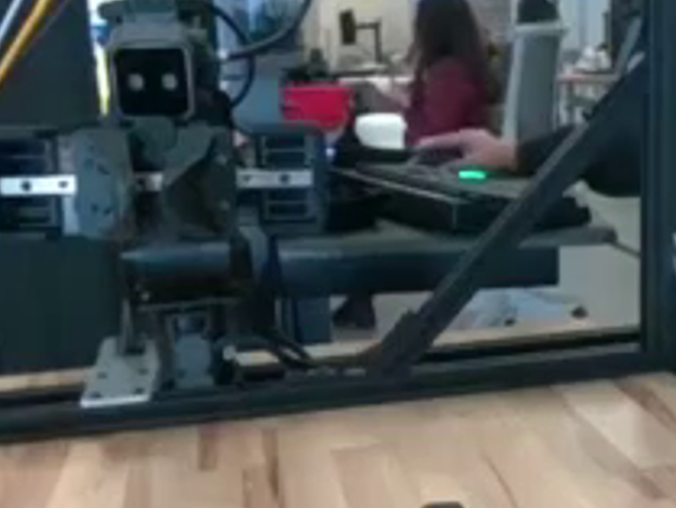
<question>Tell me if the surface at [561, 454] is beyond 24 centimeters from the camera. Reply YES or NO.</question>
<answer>YES</answer>
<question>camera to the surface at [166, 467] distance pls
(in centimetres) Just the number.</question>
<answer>52.5</answer>
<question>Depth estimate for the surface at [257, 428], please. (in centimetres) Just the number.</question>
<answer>56.0</answer>
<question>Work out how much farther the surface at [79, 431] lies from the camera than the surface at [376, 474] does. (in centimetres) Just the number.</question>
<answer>9.2</answer>
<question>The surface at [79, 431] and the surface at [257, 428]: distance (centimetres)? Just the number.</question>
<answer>10.5</answer>
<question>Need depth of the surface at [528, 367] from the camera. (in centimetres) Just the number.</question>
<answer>59.6</answer>
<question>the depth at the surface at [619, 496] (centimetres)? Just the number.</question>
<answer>45.0</answer>
